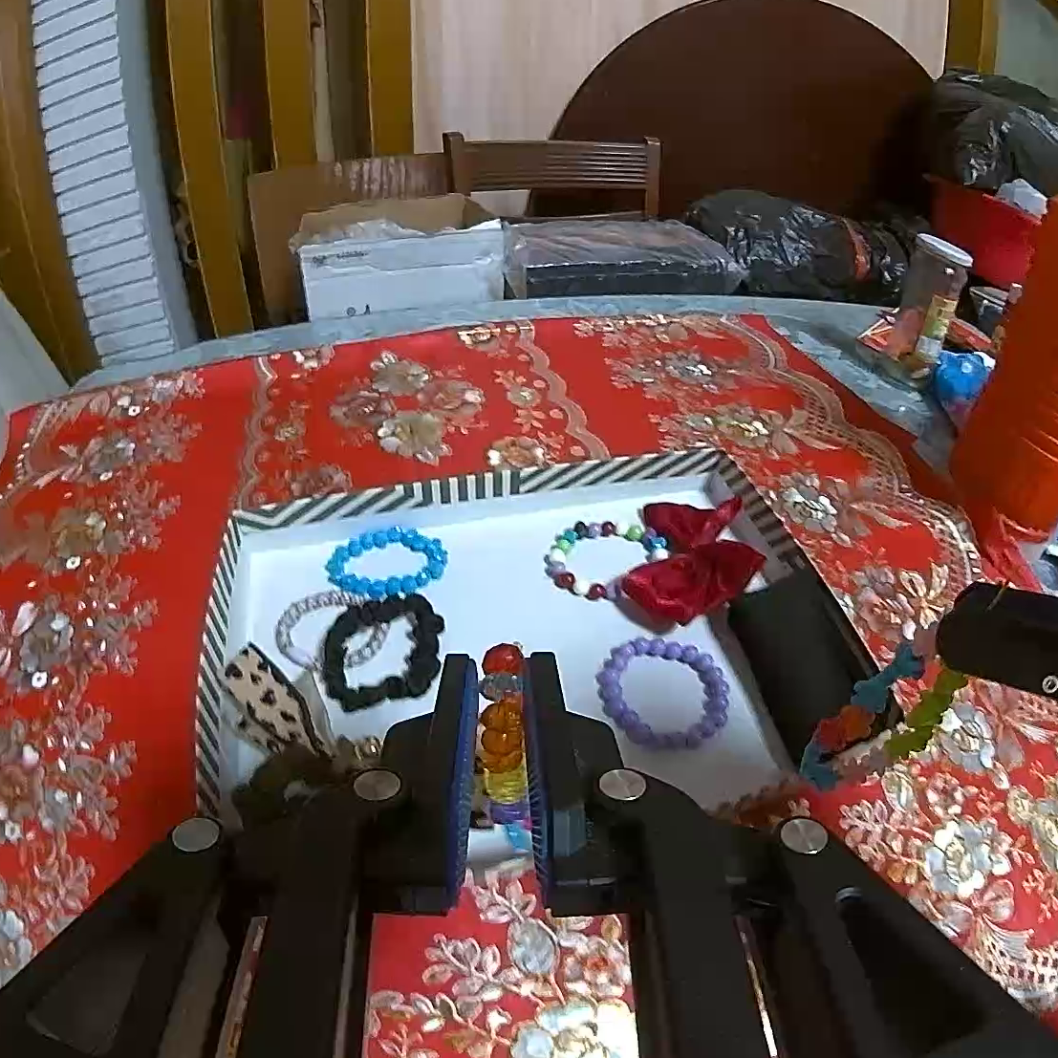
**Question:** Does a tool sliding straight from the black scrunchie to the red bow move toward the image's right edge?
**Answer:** yes

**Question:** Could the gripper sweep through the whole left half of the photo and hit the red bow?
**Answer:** no

